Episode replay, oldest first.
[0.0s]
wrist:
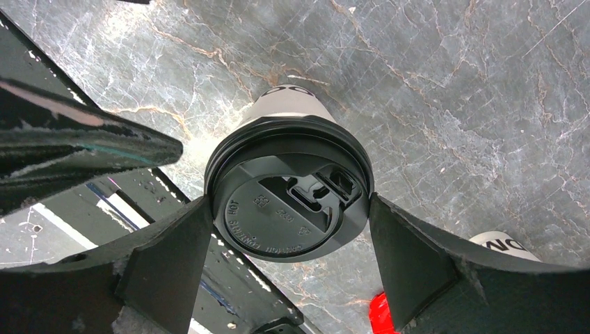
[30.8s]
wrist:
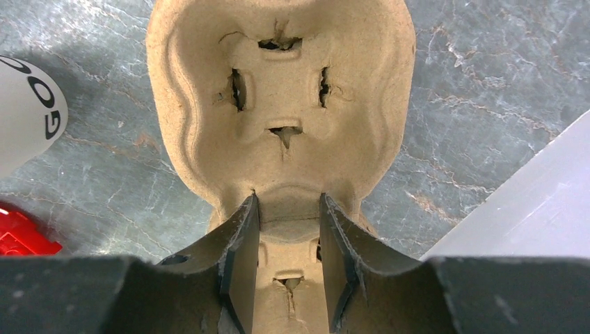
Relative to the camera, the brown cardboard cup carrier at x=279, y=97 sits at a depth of 6.5 in.
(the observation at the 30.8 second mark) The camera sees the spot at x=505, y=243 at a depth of 12.0 in.
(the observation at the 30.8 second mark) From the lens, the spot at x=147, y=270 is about 1.6 in away.
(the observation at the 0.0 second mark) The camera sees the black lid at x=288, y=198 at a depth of 5.8 in.
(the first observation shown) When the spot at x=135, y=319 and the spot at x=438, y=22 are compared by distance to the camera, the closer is the spot at x=135, y=319.
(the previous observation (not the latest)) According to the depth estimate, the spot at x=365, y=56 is 9.2 in from the camera.
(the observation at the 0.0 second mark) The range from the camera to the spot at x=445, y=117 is 10.3 in.
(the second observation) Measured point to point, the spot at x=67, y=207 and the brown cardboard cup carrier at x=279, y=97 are 7.5 in apart.
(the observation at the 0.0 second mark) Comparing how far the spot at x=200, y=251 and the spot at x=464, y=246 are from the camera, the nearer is the spot at x=464, y=246.
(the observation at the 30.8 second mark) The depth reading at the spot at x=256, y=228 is 4.9 in.
